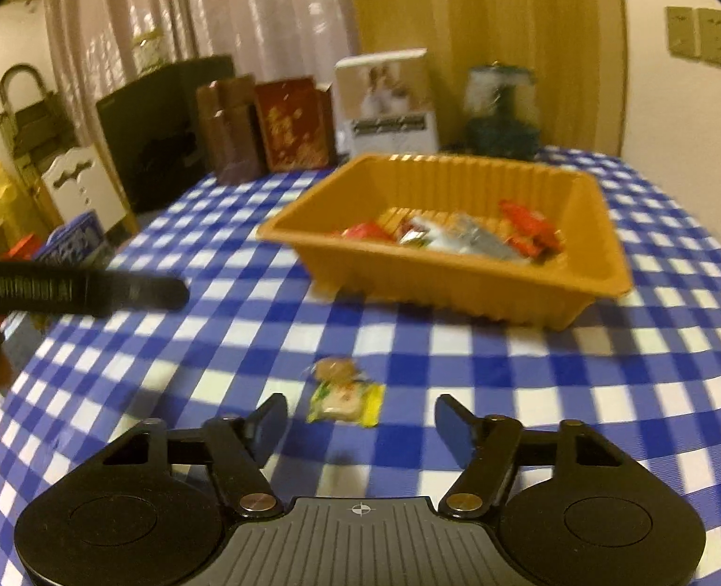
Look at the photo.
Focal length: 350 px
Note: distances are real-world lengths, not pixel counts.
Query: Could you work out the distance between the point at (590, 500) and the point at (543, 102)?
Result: 68.4cm
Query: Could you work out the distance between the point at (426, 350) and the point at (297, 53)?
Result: 148.6cm
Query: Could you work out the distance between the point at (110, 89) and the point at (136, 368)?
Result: 191.2cm
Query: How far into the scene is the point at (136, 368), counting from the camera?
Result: The point at (136, 368) sits about 25.2cm away.
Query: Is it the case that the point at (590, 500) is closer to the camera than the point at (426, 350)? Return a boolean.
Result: True
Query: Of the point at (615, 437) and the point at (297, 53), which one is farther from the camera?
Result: Probably the point at (297, 53).
